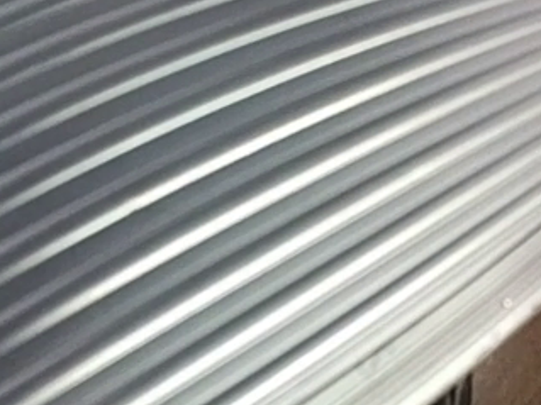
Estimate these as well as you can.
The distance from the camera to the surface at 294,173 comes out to 5.1 centimetres.
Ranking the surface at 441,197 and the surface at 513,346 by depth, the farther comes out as the surface at 513,346.
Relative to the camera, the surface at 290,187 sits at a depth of 5.1 centimetres.
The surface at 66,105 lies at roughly 4.6 centimetres from the camera.
